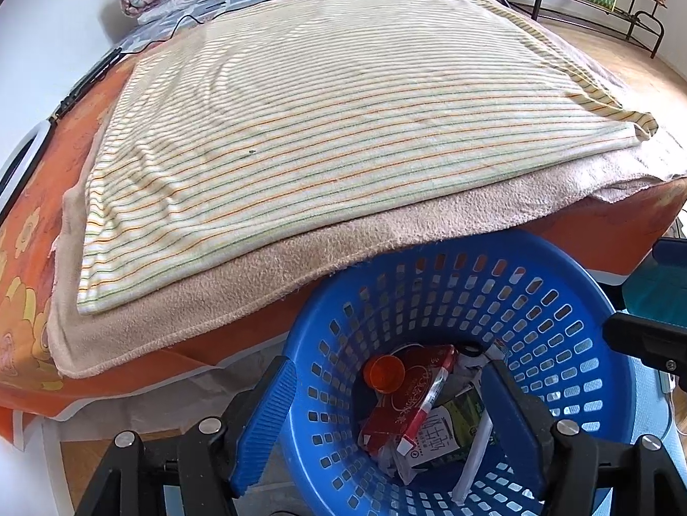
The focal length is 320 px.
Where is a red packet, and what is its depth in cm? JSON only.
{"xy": [410, 409], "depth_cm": 31.7}
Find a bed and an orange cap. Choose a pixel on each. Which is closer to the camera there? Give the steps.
Bed: pixel (641, 224), depth ~ 27.4 cm
Orange cap: pixel (383, 373), depth ~ 36.7 cm
Depths: 27.4 < 36.7
Closer: bed
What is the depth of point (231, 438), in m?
0.07
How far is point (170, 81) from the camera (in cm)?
23.7
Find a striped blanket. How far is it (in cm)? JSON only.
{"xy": [332, 110], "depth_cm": 19.7}
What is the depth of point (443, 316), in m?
0.36
